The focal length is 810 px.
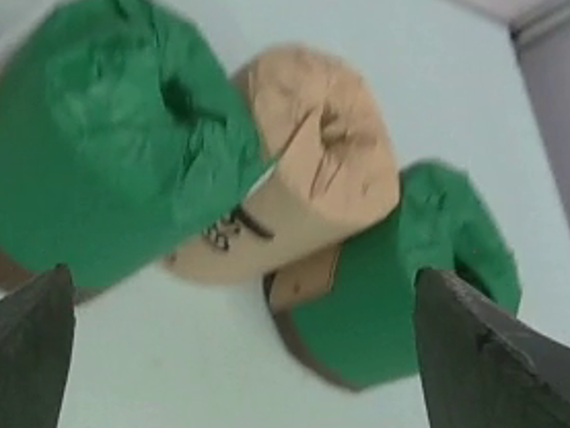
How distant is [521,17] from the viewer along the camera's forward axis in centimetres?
93.1

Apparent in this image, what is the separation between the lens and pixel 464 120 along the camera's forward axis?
0.756 metres

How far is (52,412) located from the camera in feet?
0.454

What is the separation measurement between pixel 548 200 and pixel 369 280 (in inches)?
17.36

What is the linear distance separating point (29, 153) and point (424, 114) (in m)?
0.463

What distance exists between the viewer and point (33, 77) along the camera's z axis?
0.980ft

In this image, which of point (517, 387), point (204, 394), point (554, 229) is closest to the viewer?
point (517, 387)

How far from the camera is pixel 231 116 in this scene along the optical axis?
1.173 ft

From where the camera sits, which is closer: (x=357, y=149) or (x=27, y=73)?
(x=27, y=73)

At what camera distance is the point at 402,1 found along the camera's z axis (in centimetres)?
76.3

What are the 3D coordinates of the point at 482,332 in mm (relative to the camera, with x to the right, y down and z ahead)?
(28, 16, 114)

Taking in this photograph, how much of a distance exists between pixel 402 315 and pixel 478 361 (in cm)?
31.9

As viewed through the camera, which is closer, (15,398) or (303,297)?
(15,398)

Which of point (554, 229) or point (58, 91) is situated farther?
point (554, 229)

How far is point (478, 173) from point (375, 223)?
333 millimetres

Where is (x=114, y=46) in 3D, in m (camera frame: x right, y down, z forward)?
(-0.066, -0.065, 0.305)

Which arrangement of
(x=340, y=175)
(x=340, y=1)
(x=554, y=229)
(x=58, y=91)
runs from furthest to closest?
(x=554, y=229) > (x=340, y=1) > (x=340, y=175) > (x=58, y=91)

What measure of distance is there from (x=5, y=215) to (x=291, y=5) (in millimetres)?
363

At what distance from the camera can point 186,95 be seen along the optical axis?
0.345 m

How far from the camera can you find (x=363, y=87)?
0.445 meters

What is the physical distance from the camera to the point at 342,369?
47.9cm

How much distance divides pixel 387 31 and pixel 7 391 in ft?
2.137

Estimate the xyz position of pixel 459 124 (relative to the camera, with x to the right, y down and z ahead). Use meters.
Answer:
(0.161, -0.083, 0.746)
